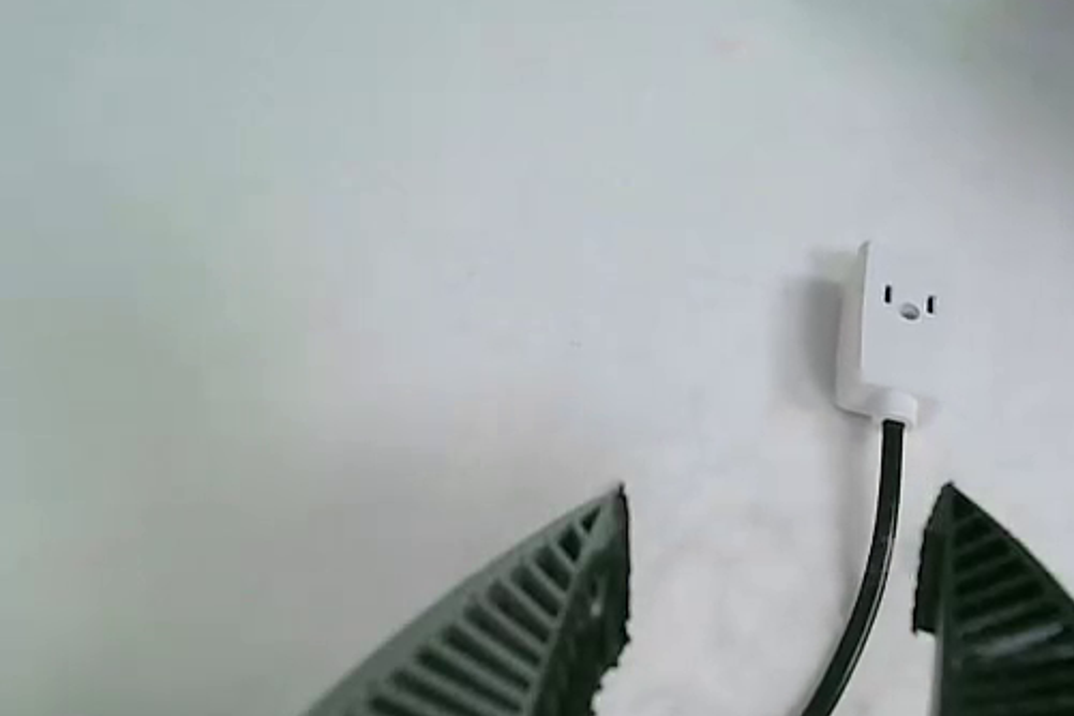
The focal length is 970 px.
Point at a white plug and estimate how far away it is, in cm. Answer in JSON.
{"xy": [892, 333], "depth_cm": 24.3}
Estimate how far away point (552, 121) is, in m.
0.271
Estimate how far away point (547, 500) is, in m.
0.209
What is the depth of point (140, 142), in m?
0.241
